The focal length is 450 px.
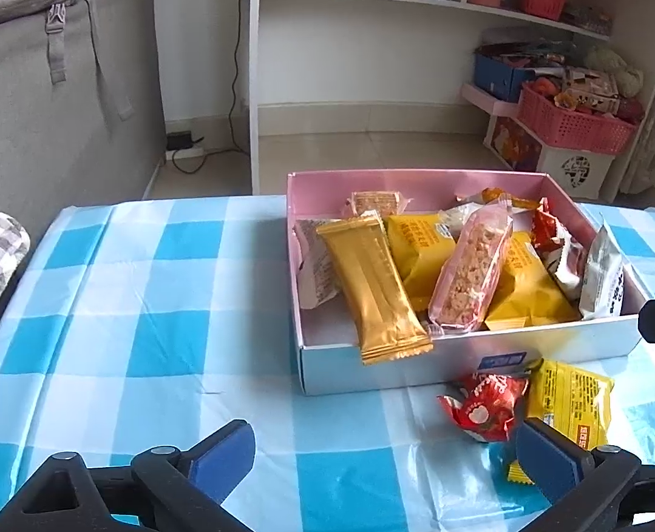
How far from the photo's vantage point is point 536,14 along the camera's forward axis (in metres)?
0.975

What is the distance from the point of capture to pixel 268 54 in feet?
3.745

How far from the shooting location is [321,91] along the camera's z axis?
1250mm

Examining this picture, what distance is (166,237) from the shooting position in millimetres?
382

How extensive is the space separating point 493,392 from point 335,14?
45.18 inches

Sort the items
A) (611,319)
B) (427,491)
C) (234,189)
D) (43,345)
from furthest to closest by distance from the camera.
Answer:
(234,189), (43,345), (611,319), (427,491)

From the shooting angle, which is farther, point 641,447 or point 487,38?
point 487,38

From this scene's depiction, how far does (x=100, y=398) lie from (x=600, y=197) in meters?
1.305

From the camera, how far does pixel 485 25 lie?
45.20 inches

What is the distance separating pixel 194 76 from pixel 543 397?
3.737ft

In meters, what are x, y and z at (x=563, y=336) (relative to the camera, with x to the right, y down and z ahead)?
(0.149, 0.043, 0.258)

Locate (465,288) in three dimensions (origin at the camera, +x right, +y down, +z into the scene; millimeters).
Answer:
(80, 12, 255)

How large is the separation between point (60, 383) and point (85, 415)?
35mm

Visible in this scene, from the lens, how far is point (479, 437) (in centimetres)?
22.7

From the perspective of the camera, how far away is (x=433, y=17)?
1.127m

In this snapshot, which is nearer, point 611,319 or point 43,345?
point 611,319

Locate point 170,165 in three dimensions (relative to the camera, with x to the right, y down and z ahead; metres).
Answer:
(-0.412, -0.266, 1.121)

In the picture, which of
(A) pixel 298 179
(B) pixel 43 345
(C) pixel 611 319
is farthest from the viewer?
(A) pixel 298 179

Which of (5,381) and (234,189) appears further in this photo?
(234,189)

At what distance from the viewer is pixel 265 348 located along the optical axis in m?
0.296

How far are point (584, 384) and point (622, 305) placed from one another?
0.325 feet

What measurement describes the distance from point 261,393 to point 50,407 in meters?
0.146

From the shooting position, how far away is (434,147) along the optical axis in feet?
4.213
